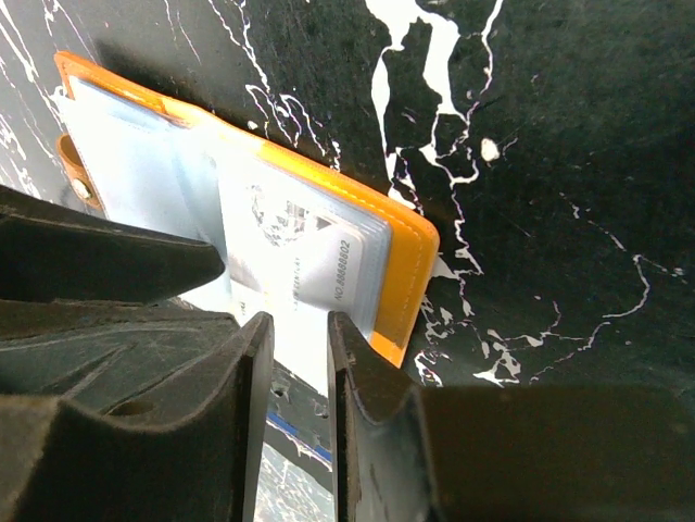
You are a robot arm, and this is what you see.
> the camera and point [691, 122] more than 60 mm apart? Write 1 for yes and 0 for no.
1
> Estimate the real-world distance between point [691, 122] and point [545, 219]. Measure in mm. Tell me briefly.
roughly 30 mm
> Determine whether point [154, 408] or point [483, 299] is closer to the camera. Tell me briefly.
The closer one is point [154, 408].
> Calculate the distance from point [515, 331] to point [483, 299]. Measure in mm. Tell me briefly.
roughly 11 mm
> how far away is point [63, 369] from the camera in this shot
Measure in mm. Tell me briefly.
I'd say 130 mm.
